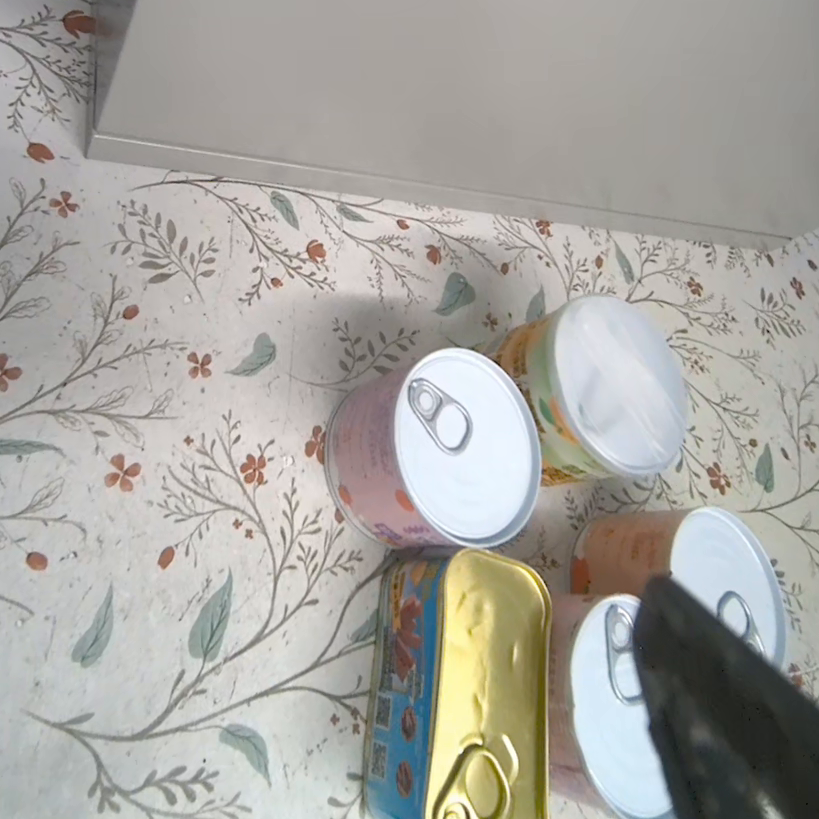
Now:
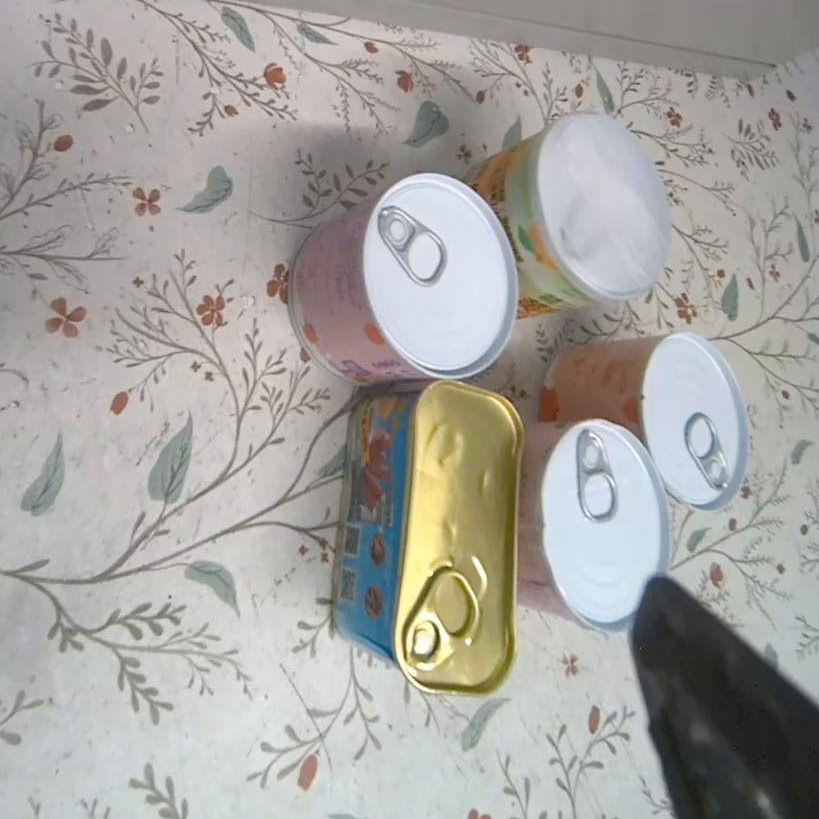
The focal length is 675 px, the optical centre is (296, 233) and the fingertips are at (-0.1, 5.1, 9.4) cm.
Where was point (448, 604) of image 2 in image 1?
[479, 786]
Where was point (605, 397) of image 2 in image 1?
[634, 571]
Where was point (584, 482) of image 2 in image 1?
[614, 661]
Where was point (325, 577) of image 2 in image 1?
[356, 750]
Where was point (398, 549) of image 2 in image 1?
[428, 723]
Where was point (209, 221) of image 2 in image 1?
[254, 384]
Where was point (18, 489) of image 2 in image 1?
[70, 639]
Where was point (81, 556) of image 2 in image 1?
[123, 712]
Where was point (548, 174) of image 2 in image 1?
[565, 351]
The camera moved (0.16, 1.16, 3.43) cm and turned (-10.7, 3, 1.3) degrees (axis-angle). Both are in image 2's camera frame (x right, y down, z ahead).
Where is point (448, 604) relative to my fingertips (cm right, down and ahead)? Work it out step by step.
In image 1: (479, 786)
Lens distortion: small, but non-square pixels can throw off triangulation
Depth by eye ≈ 24.4 cm
Right of the camera ≈ 5.5 cm
Down from the camera ≈ 12.5 cm
Offset = (right, down, depth) − fingertips = (5.5, 12.5, 24.4) − (-0.1, 5.1, 9.4) = (5.6, 7.4, 15.0) cm
Would the fingertips close on that exact spot? no
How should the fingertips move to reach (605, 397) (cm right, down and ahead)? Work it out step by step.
In image 1: (634, 571)
Lens distortion: small, but non-square pixels can throw off triangulation
Depth by eye ≈ 31.2 cm
Right of the camera ≈ 14.3 cm
Down from the camera ≈ 7.1 cm
Offset = (right, down, depth) − fingertips = (14.3, 7.1, 31.2) − (-0.1, 5.1, 9.4) = (14.4, 2.0, 21.8) cm
Would the fingertips close on that exact spot? no
